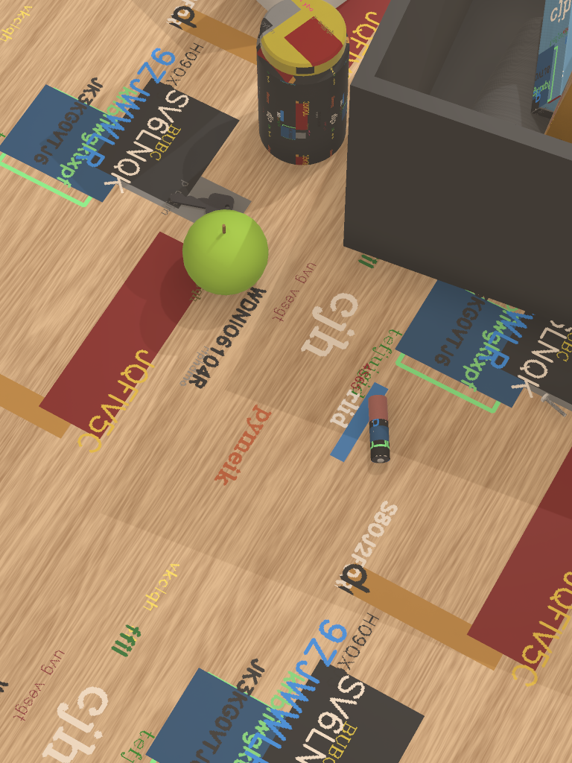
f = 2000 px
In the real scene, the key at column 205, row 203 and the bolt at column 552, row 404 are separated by 0.32 m, point to point.
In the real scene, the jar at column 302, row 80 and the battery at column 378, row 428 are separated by 0.26 m, point to point.
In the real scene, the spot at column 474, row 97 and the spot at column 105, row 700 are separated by 0.58 m, point to point.
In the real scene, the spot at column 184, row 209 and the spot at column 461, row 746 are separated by 0.48 m, point to point.
